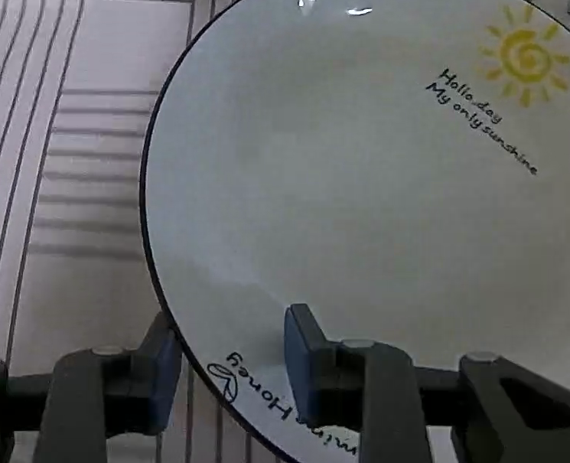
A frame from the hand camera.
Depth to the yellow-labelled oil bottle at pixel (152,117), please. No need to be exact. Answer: I can't see the yellow-labelled oil bottle here.
Can you tell me which is farther away, pixel (535,186) or pixel (177,104)? Answer: Pixel (535,186).
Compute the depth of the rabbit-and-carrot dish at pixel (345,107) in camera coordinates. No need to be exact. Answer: I can't tell, because I don't see any rabbit-and-carrot dish.
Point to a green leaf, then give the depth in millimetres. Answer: I can't see the green leaf here.
Tell me how far into the scene pixel (522,94) sits, measured from the camera. No need to be exact. Answer: About 209 millimetres.
Give a pixel on the white plate, and its distance along the optical axis in millimetres. Answer: (376,192), 195 millimetres
